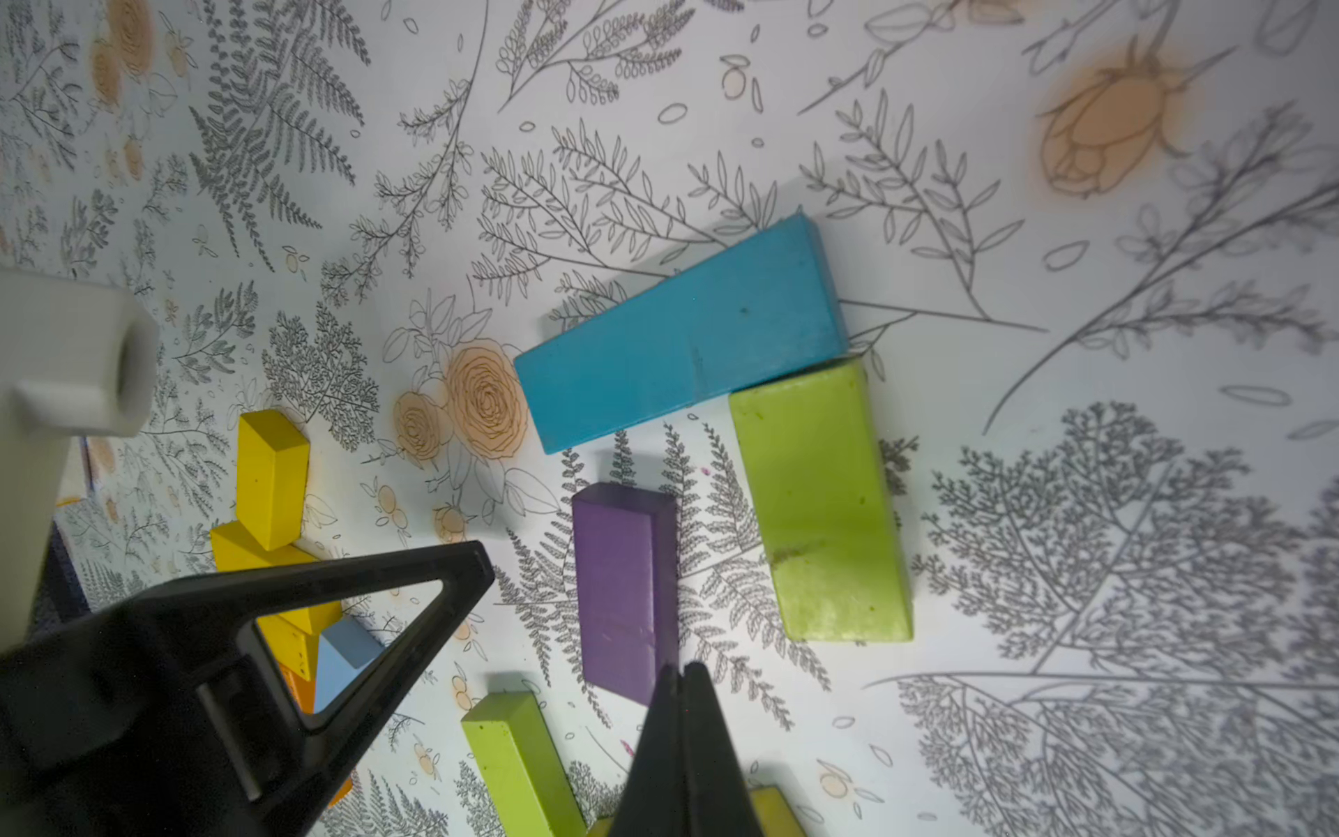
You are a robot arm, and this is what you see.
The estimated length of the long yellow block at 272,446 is 3 inches.
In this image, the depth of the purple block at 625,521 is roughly 5 inches.
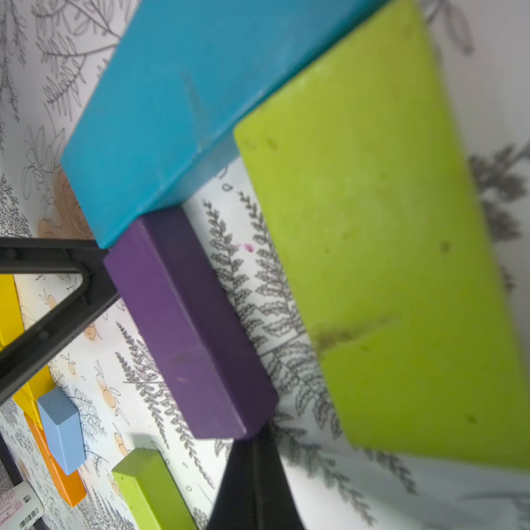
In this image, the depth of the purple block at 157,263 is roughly 3 inches.
